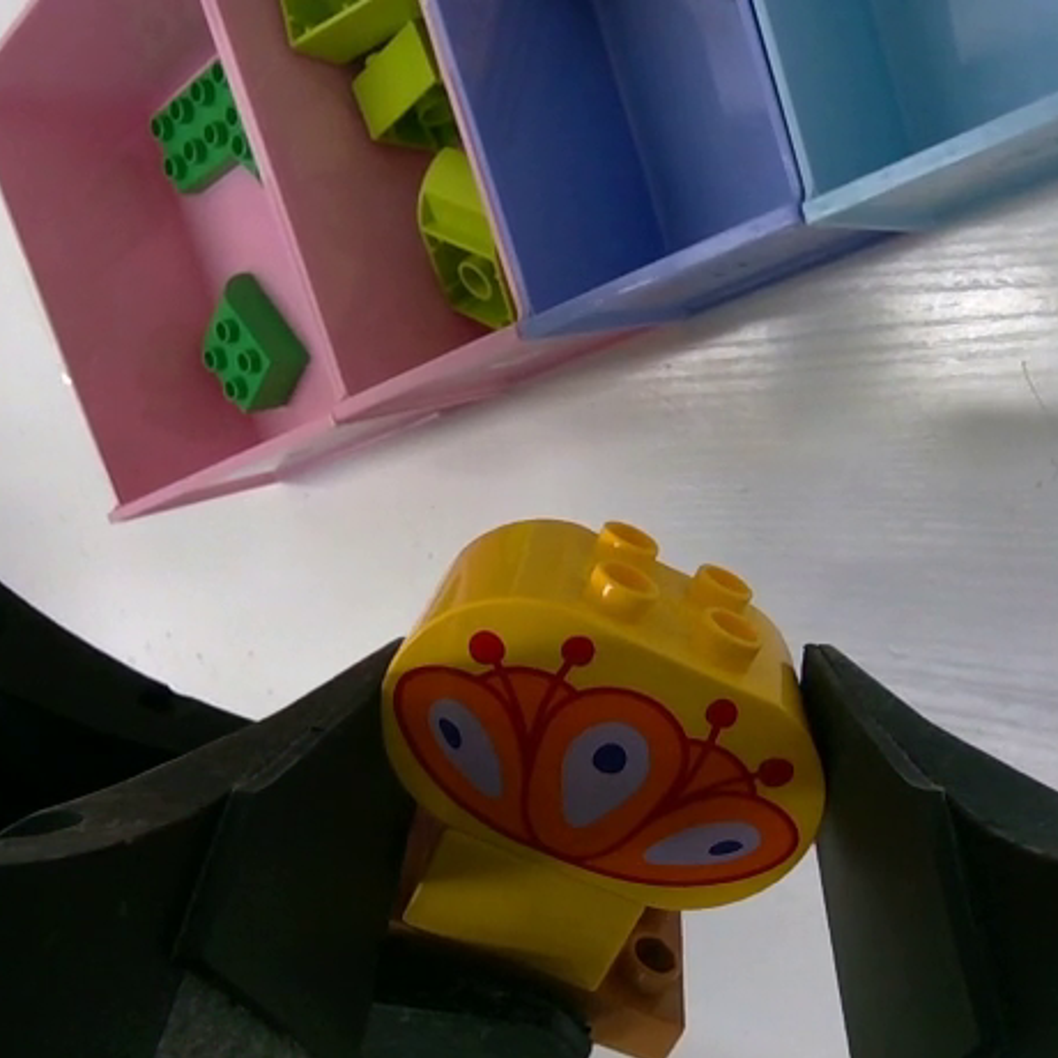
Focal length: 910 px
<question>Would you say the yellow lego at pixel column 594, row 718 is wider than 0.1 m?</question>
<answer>no</answer>
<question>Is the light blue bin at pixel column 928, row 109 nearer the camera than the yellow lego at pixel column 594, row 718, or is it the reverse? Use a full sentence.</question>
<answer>Of the yellow lego at pixel column 594, row 718 and the light blue bin at pixel column 928, row 109, the one nearer the lens is the yellow lego.</answer>
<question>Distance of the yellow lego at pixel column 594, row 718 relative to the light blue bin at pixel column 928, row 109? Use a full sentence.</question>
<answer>From the light blue bin at pixel column 928, row 109 to the yellow lego at pixel column 594, row 718 it is 0.180 m.</answer>
